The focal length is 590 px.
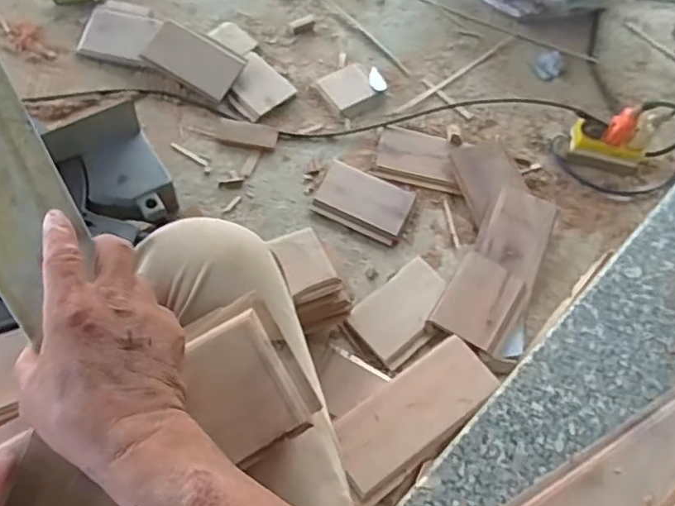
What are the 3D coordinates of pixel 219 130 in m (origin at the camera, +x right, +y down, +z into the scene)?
(-0.190, -0.196, 0.933)

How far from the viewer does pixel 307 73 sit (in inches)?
39.87

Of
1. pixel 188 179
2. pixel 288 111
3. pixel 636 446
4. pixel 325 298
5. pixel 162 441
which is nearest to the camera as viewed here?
pixel 162 441

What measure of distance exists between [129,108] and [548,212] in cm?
60.6

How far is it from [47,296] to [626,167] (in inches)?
37.17

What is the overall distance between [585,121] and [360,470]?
2.073 ft

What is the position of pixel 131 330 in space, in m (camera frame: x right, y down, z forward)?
(-0.119, 0.044, 0.328)

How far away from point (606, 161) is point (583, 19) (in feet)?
1.091

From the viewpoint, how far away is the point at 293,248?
0.773 m

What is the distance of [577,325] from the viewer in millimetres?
720

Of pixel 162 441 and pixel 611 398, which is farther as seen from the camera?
pixel 611 398

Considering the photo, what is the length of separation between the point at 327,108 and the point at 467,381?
49.1cm

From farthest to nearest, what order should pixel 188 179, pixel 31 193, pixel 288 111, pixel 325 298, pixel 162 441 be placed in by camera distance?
1. pixel 288 111
2. pixel 188 179
3. pixel 325 298
4. pixel 31 193
5. pixel 162 441

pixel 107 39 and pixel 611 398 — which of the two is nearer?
pixel 611 398

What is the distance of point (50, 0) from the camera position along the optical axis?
100.5cm

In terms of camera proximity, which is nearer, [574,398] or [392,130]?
[574,398]

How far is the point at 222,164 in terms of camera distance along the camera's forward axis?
90.0cm

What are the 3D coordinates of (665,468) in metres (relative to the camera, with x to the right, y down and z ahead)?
(0.328, 0.218, 0.629)

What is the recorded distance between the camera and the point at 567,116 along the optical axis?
1037 millimetres

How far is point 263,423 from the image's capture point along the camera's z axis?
0.375 meters

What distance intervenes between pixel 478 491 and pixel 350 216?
422 millimetres

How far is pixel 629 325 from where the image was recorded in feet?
2.387

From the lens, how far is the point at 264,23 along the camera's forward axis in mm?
1057
